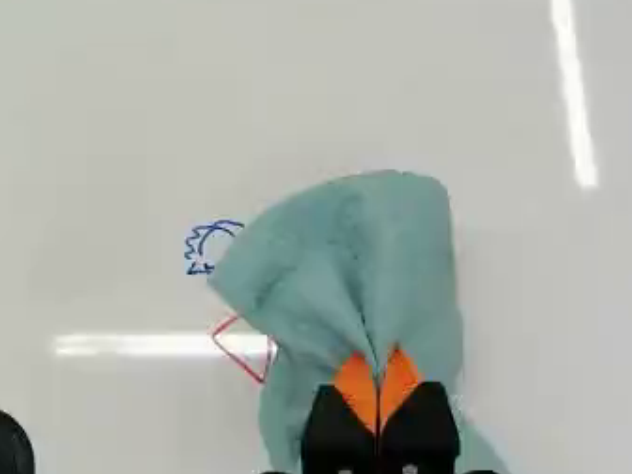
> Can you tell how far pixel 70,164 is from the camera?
Its depth is about 13.6 in.
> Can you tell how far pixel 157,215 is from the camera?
Its depth is about 12.6 in.
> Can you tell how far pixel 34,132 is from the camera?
Its depth is about 14.3 in.
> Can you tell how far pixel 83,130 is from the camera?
Its depth is about 14.1 in.
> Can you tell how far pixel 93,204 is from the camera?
Its depth is about 13.0 in.
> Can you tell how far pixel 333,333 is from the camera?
Its depth is about 7.0 in.
